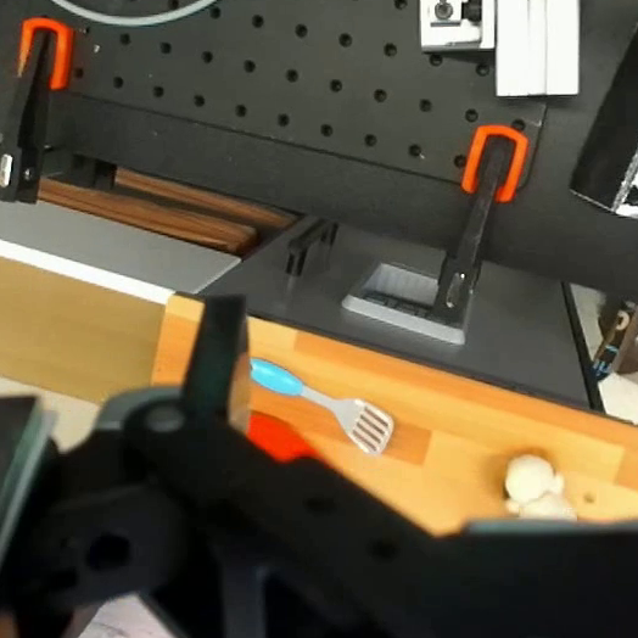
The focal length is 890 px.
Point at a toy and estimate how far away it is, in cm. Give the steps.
Location: (533, 480)
Edges: (504, 485), (563, 488)
Span in the image = sqrt((563 - 504)^2 + (488 - 485)^2) = 59 px
Physical span ≈ 4.2 cm
Depth = focal length * physical span / span in the image = 890 * 4.2 / 59 = 63.4 cm
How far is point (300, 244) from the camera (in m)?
0.864
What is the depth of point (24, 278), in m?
0.872
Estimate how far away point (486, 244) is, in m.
0.506
